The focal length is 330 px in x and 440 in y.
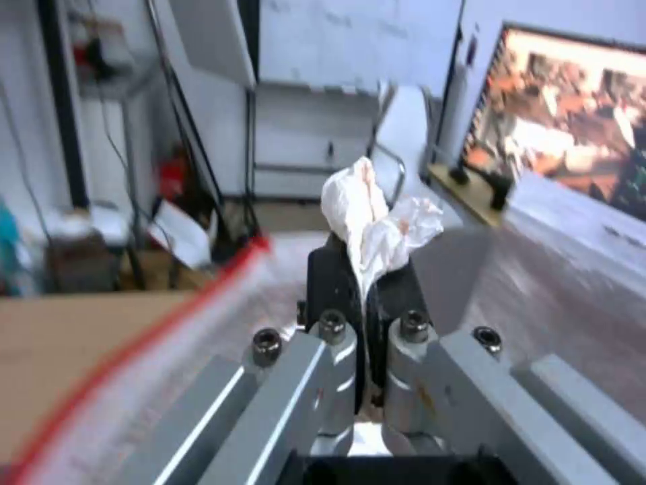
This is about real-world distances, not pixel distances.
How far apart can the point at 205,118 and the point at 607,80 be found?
2524 mm

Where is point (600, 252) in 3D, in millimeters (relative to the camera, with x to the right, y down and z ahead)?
(218, 6, 260)

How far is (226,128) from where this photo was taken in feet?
9.020

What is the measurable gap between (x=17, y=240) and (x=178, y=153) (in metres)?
2.061

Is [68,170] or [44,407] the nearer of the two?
[44,407]

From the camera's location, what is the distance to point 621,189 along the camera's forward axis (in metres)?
0.933

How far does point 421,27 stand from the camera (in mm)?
2752

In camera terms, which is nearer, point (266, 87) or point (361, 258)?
point (361, 258)

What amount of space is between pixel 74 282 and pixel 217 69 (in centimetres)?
103.0

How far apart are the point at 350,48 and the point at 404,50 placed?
48.8 centimetres

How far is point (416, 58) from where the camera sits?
2822mm

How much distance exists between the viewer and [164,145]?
253.2cm

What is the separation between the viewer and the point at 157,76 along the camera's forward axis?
2.121 m

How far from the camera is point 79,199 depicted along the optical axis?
3.814 feet

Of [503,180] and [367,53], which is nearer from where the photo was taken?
[503,180]

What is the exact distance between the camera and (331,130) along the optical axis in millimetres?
2981

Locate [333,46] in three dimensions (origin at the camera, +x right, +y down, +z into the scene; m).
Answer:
(0.067, -1.138, 2.557)
